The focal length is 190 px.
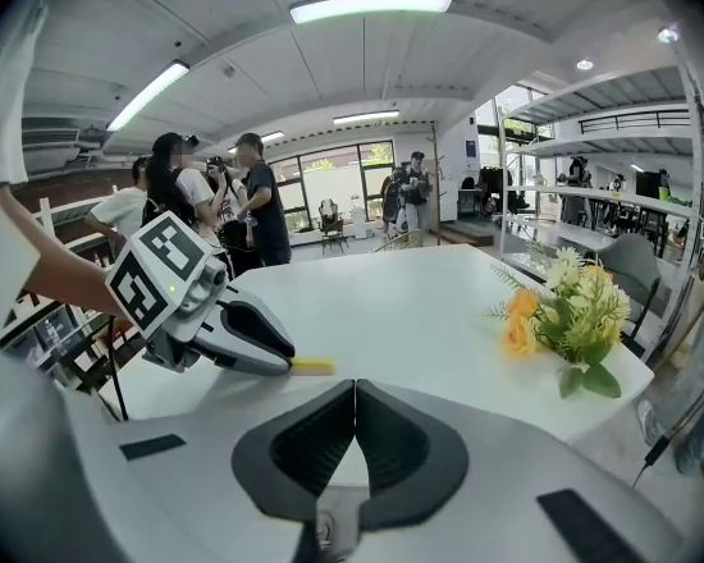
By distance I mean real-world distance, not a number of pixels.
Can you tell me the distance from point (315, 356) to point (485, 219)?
6014 millimetres

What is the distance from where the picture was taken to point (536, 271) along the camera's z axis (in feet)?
5.35

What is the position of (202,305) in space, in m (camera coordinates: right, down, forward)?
(-0.141, 0.021, 0.158)

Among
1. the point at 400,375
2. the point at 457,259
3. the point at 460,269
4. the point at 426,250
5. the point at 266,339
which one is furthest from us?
the point at 426,250

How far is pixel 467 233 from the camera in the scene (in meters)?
3.49

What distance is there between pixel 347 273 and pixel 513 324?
38.9cm

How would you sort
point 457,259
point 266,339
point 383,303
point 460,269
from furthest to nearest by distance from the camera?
point 457,259 → point 460,269 → point 383,303 → point 266,339

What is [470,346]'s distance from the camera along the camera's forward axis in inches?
7.78

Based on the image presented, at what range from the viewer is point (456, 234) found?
367.5 centimetres

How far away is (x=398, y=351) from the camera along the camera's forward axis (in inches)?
8.49

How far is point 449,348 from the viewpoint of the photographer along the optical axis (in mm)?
202

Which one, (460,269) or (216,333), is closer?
(216,333)

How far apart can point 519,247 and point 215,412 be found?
3.53 meters

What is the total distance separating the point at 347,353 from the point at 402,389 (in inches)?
3.32

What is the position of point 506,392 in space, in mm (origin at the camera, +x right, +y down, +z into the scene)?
(142, 101, 132)

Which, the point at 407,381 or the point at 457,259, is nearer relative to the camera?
the point at 407,381

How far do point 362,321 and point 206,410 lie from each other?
235 mm

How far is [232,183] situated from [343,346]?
195.3 centimetres

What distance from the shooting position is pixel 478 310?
0.26 meters

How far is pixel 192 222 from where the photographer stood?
2.687 ft

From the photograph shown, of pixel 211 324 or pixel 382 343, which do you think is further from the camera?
pixel 382 343

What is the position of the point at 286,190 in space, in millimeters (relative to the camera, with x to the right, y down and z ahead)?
(-1805, -2509, 4920)

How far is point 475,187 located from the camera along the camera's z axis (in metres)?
4.53
